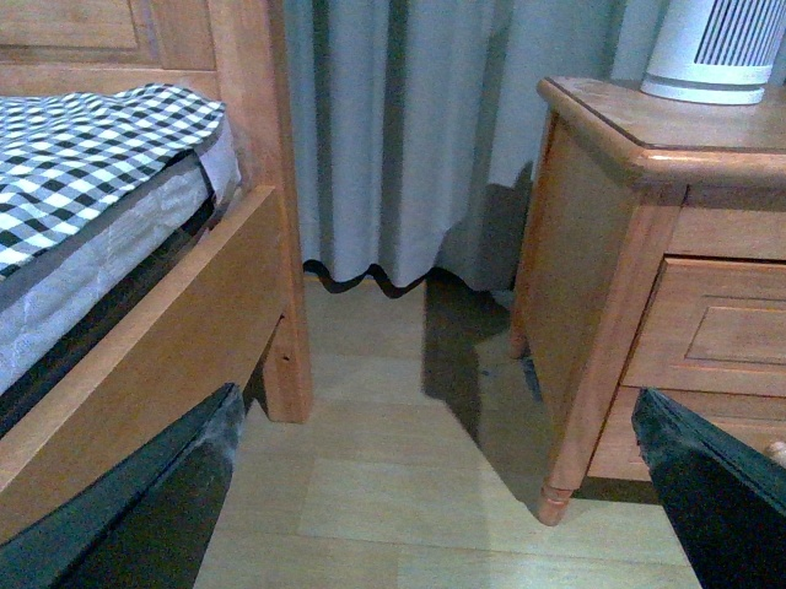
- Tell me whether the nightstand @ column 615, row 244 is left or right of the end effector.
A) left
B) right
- B
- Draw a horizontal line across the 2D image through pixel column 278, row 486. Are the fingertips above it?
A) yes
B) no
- A
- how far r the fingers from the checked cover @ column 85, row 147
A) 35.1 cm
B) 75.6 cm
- A
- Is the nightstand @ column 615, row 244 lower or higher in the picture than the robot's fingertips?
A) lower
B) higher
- B
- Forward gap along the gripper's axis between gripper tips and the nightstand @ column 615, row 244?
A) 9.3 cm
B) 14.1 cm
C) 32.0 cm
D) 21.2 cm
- C
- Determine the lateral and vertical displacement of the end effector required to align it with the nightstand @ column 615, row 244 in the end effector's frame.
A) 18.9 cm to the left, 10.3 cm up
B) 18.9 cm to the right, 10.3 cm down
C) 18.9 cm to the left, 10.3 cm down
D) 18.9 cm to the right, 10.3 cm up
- B
